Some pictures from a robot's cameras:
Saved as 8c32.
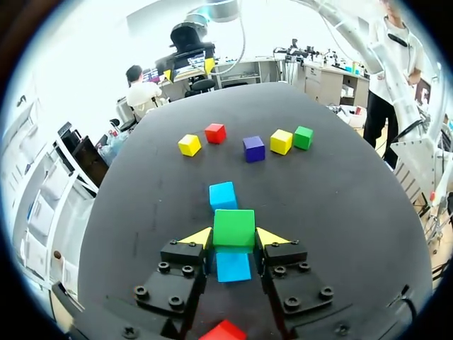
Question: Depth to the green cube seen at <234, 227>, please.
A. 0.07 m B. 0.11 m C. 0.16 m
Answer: B

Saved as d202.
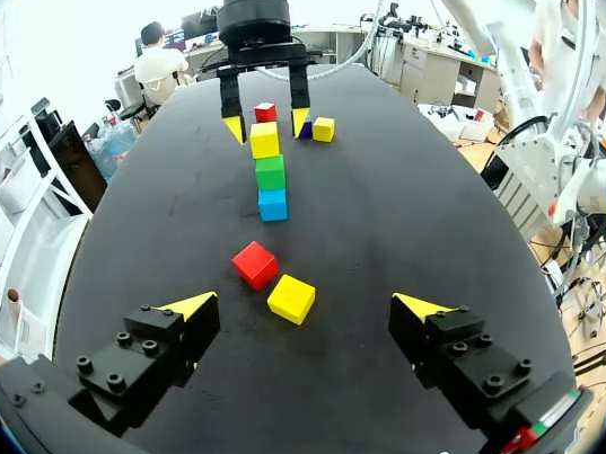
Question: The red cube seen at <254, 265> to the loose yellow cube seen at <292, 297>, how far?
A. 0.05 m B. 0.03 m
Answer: A

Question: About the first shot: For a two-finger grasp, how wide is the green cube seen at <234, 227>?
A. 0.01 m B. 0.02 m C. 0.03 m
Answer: C

